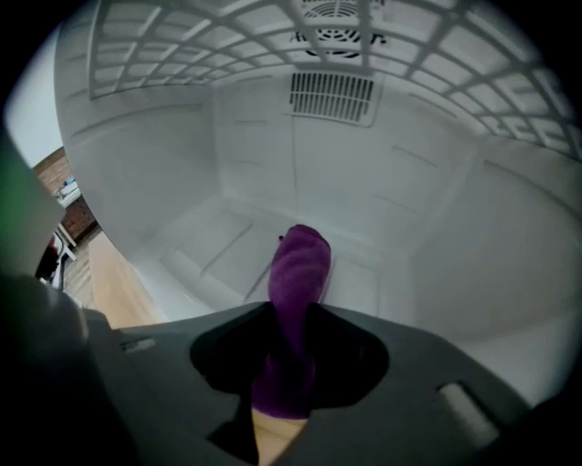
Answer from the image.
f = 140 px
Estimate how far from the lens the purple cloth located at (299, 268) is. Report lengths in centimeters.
11.0 cm.

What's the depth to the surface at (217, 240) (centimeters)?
17.4 cm.

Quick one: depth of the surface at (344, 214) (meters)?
0.174 m.

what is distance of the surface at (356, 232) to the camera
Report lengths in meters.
0.180 m.

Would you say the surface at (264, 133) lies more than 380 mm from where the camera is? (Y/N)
N.

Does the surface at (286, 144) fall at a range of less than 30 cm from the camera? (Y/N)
Y.

